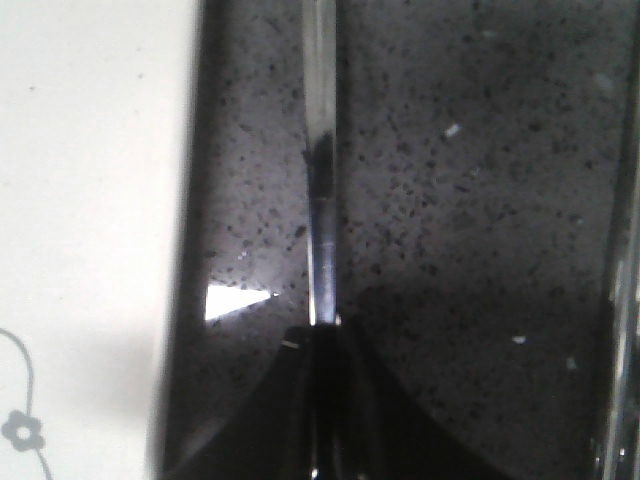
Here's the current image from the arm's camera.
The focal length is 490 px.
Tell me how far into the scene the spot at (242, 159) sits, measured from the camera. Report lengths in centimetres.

13 cm

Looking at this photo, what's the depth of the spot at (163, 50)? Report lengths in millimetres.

124 mm

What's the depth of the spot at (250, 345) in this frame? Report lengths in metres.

0.13 m

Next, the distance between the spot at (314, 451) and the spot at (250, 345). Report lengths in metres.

0.03 m

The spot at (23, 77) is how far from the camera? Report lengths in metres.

0.13 m

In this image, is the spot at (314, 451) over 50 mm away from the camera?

Yep

